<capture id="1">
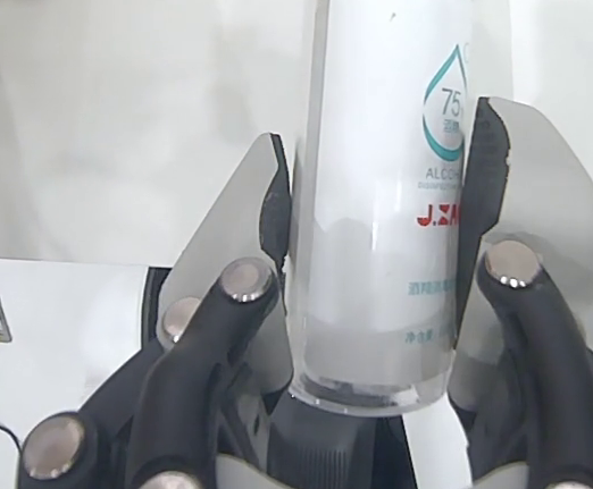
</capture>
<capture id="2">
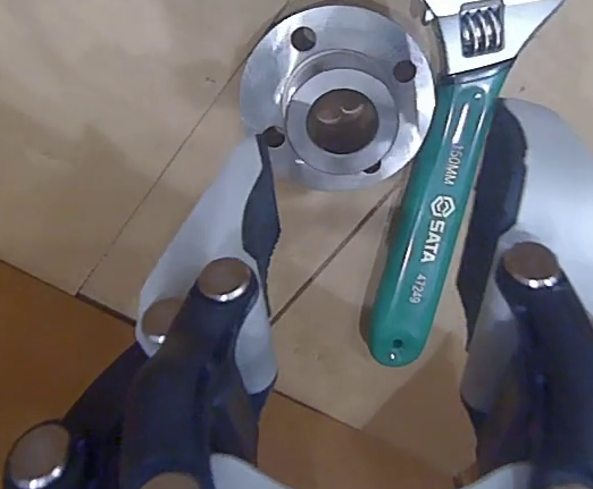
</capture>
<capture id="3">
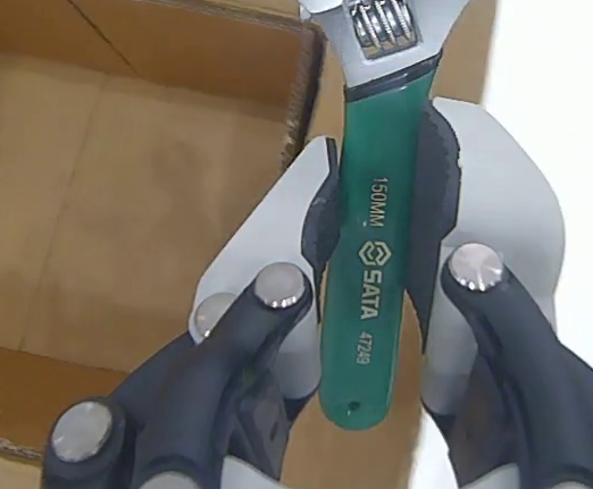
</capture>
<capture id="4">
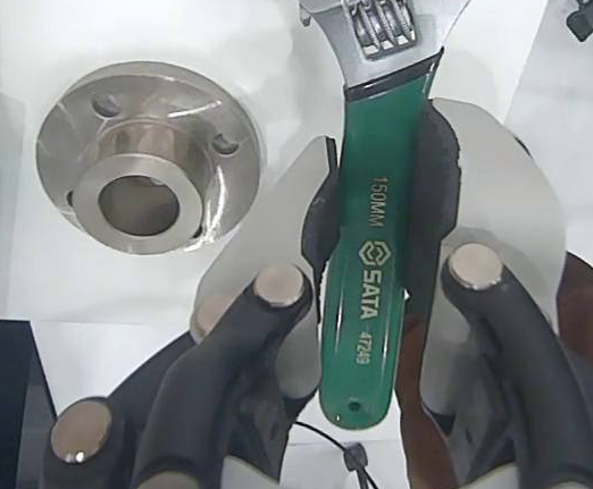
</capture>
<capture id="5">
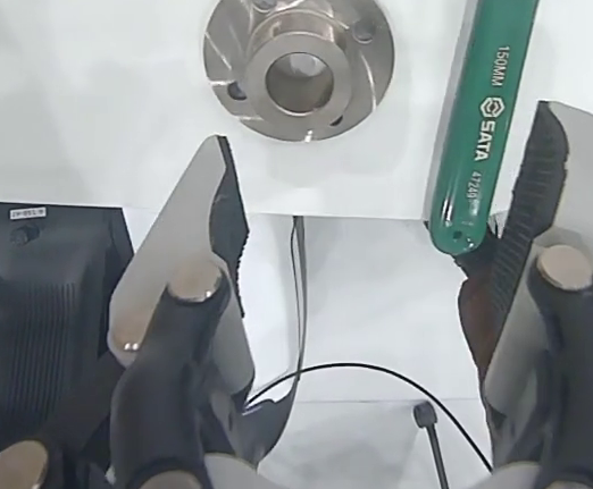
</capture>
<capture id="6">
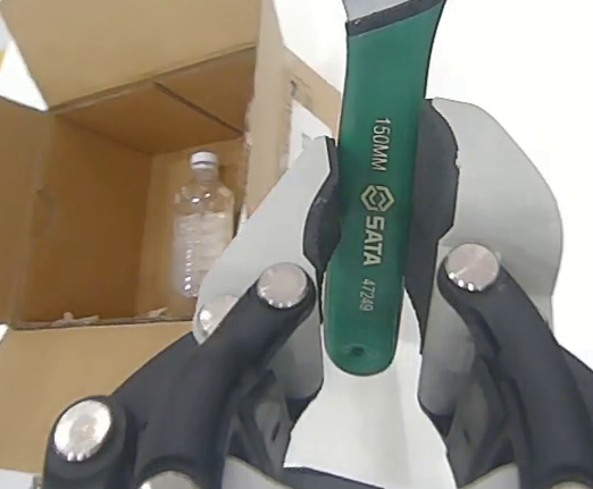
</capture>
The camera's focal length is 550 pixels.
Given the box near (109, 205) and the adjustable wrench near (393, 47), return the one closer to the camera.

the adjustable wrench

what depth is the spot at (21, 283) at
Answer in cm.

60.2 cm

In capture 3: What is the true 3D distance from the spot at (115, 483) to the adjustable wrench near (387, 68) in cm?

8.4 cm

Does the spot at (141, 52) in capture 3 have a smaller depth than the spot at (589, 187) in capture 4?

yep

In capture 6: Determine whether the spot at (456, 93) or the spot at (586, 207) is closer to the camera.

the spot at (586, 207)

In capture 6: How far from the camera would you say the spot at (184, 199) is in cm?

70.9 cm

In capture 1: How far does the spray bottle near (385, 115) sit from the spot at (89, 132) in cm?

13.6 cm

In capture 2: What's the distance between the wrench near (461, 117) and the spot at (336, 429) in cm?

13.0 cm

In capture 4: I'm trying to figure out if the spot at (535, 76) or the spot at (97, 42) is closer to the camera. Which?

the spot at (97, 42)

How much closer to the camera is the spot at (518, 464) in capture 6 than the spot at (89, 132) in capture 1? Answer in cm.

13.4 cm

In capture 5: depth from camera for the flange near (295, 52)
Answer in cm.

14.0 cm

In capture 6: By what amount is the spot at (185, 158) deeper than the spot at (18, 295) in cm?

12.2 cm

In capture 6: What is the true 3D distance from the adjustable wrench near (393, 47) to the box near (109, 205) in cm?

62.9 cm

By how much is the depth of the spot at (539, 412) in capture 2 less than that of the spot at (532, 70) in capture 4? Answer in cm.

69.8 cm

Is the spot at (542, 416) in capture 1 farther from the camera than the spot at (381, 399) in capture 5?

nope

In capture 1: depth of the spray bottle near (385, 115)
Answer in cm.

10.3 cm

